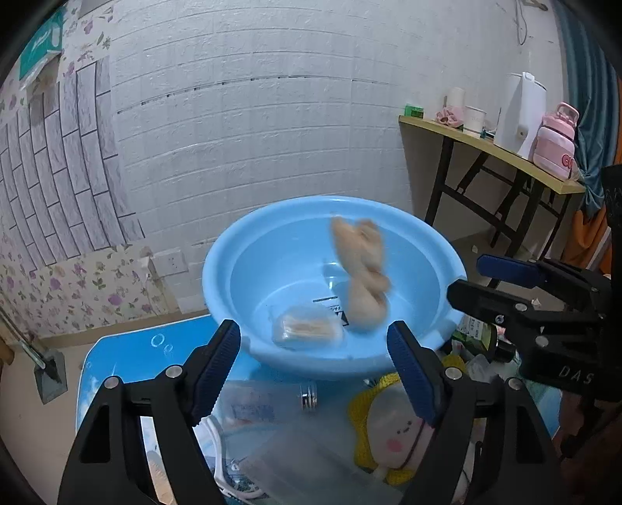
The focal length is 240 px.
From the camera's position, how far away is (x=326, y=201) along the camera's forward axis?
323mm

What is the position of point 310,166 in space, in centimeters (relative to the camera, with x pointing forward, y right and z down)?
(69.8, -0.5, -29.0)

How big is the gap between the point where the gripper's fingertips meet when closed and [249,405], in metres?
0.107

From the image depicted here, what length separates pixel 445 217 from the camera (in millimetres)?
1104

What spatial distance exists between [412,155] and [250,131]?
1.959ft

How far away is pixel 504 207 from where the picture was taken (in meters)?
0.563

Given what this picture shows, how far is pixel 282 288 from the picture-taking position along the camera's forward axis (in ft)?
1.002

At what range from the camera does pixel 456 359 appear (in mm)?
153

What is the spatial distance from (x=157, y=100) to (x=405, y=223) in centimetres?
64.1

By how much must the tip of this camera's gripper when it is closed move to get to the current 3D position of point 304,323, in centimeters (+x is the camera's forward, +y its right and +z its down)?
(10.2, -0.8, 2.8)

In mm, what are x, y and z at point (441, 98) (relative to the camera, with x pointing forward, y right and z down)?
(668, 499, -627)

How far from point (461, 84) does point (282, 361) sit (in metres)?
1.141

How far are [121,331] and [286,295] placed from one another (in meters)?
0.961

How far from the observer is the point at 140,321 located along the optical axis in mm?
788

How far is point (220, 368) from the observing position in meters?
0.083

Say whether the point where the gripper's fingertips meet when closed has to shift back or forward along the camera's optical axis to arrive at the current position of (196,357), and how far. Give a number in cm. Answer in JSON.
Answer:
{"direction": "back", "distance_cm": 5.3}

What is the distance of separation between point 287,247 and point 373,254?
13.1cm

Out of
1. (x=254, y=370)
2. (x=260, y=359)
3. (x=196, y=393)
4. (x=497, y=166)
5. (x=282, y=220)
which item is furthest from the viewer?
(x=497, y=166)

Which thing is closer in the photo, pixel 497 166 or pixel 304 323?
pixel 304 323

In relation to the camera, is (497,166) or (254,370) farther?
(497,166)

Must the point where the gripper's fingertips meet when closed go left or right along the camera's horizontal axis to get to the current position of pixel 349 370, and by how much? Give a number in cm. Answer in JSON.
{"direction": "right", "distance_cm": 2.3}

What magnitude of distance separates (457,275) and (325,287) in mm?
170

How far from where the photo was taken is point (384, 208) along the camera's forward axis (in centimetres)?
30.4

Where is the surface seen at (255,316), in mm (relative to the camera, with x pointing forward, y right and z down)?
(257, -63, 64)

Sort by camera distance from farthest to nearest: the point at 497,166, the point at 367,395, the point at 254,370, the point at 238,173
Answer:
the point at 497,166 → the point at 238,173 → the point at 254,370 → the point at 367,395

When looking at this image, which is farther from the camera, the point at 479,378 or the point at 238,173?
the point at 238,173

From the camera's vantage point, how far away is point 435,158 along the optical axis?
2.749 feet
